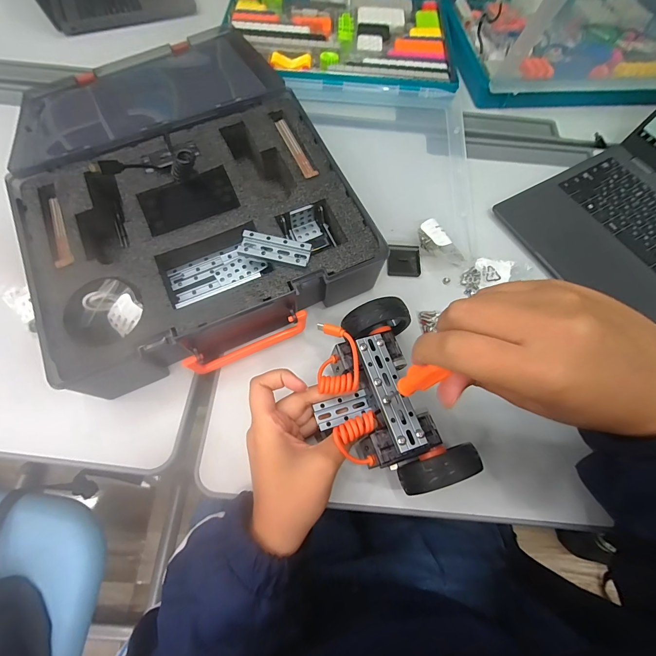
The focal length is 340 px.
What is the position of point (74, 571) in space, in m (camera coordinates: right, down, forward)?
(-0.368, 0.354, 0.495)

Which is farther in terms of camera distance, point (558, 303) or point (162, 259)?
point (162, 259)

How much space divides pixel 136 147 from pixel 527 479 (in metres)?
0.50

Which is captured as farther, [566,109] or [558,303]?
[566,109]

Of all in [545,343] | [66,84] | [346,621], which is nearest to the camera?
[545,343]

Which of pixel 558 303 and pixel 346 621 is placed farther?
pixel 346 621

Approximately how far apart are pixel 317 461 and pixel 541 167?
0.48 metres

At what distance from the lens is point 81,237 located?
1.047 ft

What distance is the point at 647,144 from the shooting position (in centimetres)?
45.0

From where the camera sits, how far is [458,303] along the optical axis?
17.0 centimetres

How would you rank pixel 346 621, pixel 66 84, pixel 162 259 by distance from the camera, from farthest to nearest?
pixel 66 84
pixel 346 621
pixel 162 259

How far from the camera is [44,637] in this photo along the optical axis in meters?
0.45

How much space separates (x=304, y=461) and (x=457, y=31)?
67.2 cm

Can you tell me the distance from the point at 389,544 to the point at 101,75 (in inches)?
28.78

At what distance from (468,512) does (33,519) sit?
0.61m

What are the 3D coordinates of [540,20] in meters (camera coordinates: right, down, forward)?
(0.242, -0.350, 0.388)

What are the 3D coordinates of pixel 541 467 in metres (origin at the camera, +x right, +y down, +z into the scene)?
(0.195, 0.127, 0.310)

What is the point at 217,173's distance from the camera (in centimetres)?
34.3

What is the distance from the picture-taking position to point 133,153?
0.35 metres

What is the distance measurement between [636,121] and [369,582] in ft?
2.24

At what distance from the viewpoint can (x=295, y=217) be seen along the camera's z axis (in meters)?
0.33

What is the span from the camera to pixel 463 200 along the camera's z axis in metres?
0.43

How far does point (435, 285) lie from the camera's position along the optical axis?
393 mm
